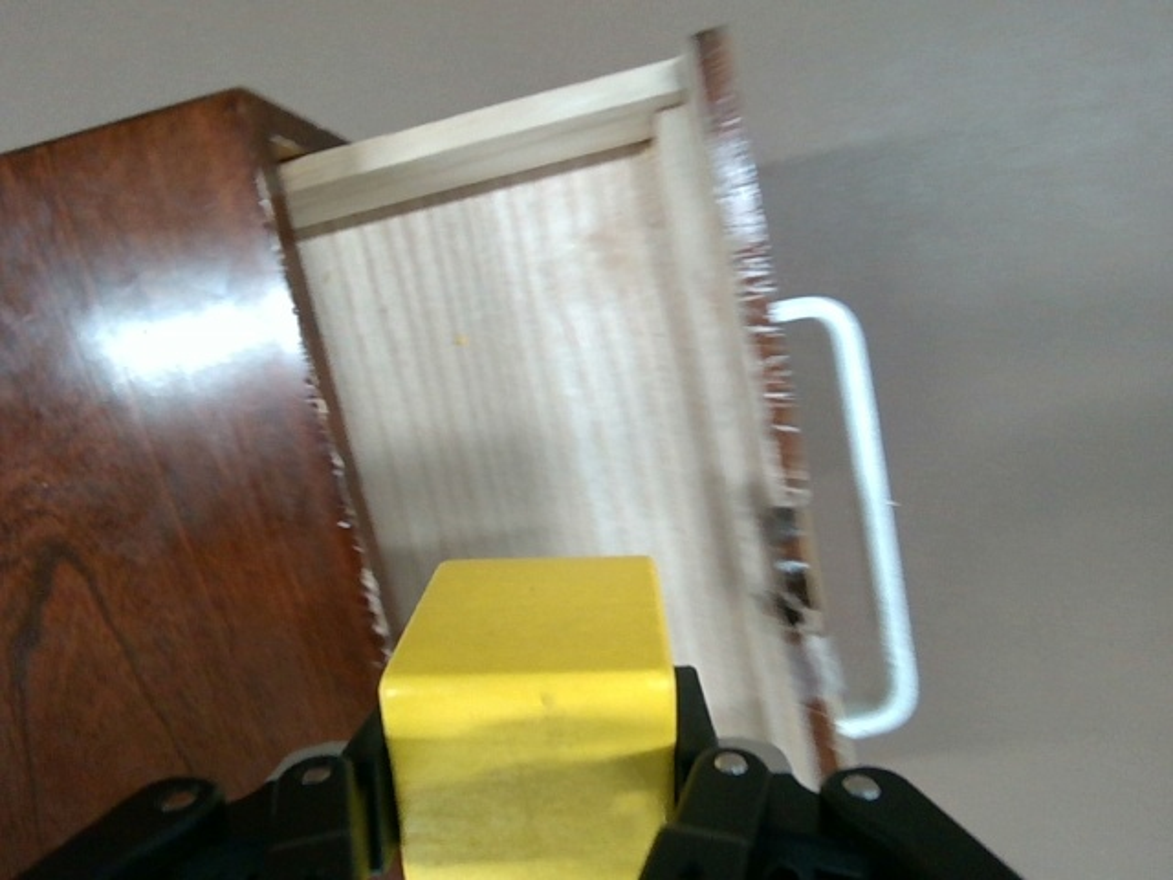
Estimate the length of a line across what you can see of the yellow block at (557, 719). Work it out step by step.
True span ≈ 5.0 cm
Endpoints: (384, 724), (679, 716)
Span in the image = √((679 − 384)² + (724 − 716)²) = 295 px
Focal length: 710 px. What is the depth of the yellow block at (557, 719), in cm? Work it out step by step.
Distance = focal length × true span / span in the image = 710 × 5.0 / 295 = 12.0 cm
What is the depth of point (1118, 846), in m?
0.417
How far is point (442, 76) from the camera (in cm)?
38.2
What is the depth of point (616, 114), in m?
0.227
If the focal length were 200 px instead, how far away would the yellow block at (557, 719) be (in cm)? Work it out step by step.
Distance = focal length × true span / span in the image = 200 × 5.0 / 295 = 3.4 cm
